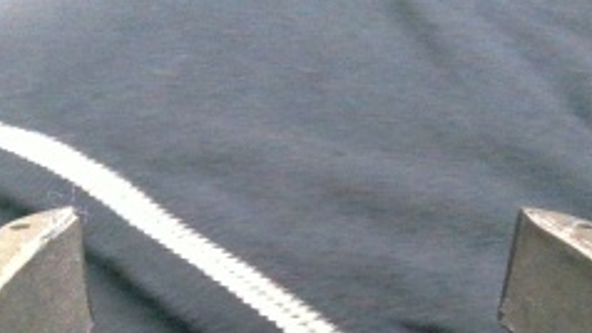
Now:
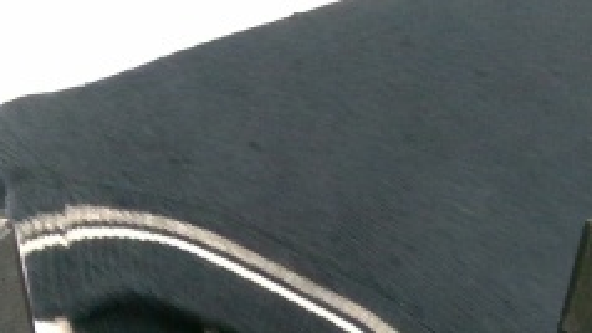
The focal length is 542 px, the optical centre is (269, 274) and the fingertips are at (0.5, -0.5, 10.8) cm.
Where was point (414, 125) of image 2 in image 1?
[129, 15]
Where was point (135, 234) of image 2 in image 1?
out of view
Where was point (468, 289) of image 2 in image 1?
[144, 118]
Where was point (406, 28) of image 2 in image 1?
out of view
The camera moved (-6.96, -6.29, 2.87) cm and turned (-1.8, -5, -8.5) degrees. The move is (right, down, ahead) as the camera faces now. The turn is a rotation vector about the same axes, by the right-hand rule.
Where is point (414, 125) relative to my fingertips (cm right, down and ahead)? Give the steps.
In image 1: (129, 15)
Lens distortion: small
With the camera's turn undone = (129, 15) rotated by (1.8, 5, 8.5) degrees = (217, -16)
Shift in x = 217 − 414 = -197 px
Pixels from centre = 217 − 269 = -52 px
Depth = (focal length × move right − pixels from centre × move ahead) ÷ shift = (542 × (-6.96) − (-52) × 2.87) ÷ (-197) = (-3772.32 − (-149.24)) ÷ (-197) = -3623.08 ÷ (-197) = 18.4 cm
Right of the camera = (x − centre x) × depth ÷ focal length = (414 − 269) × 18.4 ÷ 542 = 4.9 cm
Down from the camera = (y − centre y) × depth ÷ focal length = (125 − 274) × 18.4 ÷ 542 = -5.1 cm
Offset = (right, down, depth) − fingertips = (4.9, -5.1, 18.4) − (0.5, -0.5, 10.8) = (4.4, -4.6, 7.6) cm
Would closing now pinch that exact spot? no
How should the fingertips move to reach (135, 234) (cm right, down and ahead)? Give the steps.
In image 1: out of view, so can't triangulate
Estimated depth ≈ 13.7 cm
Right of the camera = (x − centre x) × depth ÷ focal length = (135 − 269) × 13.7 ÷ 542 = -3.4 cm
Down from the camera = (y − centre y) × depth ÷ focal length = (234 − 274) × 13.7 ÷ 542 = -1.0 cm
Offset = (right, down, depth) − fingertips = (-3.4, -1.0, 13.7) − (0.5, -0.5, 10.8) = (-3.9, -0.5, 2.9) cm
Would closing now pinch that exact spot? no
